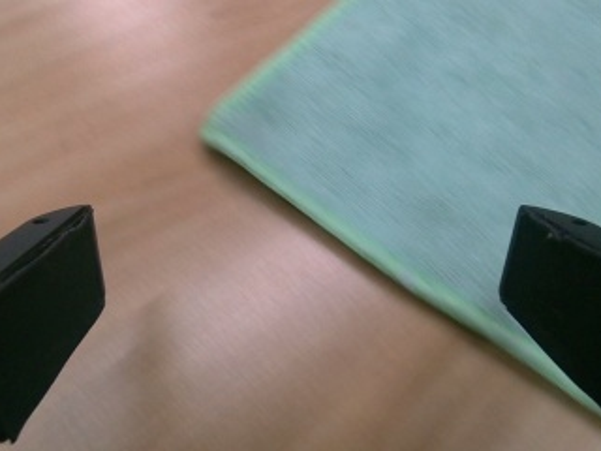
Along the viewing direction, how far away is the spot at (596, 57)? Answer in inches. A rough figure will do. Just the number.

7

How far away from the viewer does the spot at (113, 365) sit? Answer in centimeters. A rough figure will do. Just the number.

11

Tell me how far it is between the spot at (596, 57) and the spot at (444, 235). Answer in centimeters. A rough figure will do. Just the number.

12

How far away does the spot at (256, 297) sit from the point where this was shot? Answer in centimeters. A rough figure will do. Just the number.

12

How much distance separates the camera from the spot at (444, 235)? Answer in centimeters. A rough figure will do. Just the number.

14

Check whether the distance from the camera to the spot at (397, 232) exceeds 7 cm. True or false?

True.

